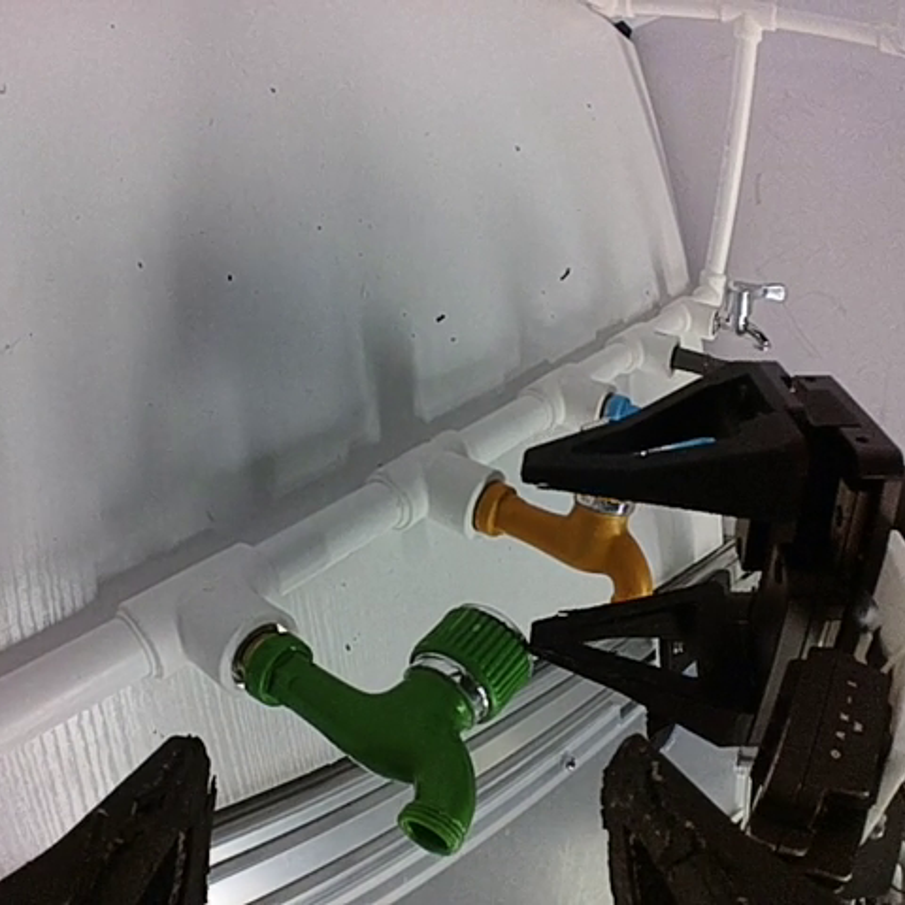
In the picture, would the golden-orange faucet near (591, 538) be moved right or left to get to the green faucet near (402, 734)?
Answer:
Left.
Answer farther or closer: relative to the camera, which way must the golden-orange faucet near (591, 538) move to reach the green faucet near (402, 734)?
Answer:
Closer.
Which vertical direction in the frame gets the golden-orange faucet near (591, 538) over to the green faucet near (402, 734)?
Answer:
Down.
